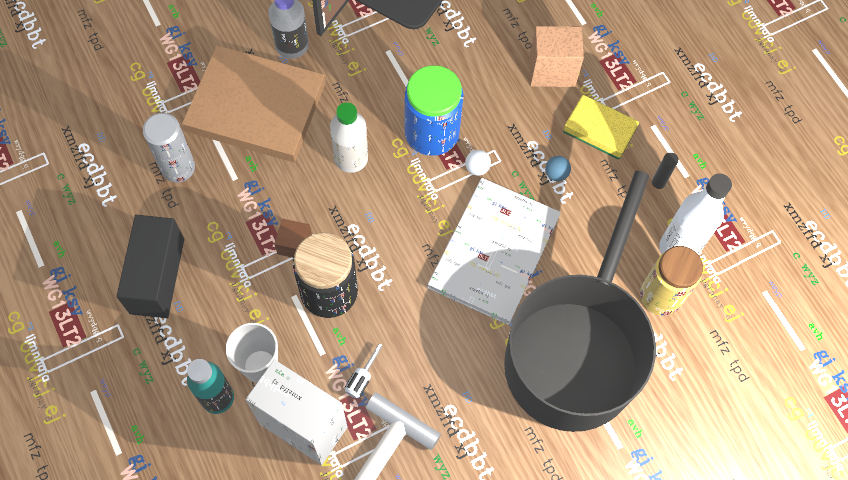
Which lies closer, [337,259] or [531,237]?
[337,259]

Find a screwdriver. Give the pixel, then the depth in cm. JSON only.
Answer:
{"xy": [361, 377], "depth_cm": 151.5}

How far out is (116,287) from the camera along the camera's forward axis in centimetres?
158.6

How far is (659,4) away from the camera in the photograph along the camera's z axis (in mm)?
1794

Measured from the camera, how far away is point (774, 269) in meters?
1.62

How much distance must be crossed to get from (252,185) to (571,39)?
1.795 feet

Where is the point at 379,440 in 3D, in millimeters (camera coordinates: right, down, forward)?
(-63, 284, 1507)

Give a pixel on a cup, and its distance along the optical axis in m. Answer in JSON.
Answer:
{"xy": [252, 349], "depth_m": 1.537}

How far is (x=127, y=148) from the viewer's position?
1673mm

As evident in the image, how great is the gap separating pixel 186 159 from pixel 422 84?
0.38 m

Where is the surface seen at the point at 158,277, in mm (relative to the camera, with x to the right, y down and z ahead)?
(-376, 53, 1506)

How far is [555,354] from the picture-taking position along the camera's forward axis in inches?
61.25

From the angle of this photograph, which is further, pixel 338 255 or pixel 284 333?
pixel 284 333

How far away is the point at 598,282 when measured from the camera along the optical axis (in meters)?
1.49

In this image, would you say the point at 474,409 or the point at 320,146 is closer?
the point at 474,409

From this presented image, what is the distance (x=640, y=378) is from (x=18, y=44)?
1.12 m

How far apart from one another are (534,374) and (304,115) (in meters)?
0.54

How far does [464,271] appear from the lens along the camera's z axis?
5.207 ft

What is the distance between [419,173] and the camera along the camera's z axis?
1666 millimetres
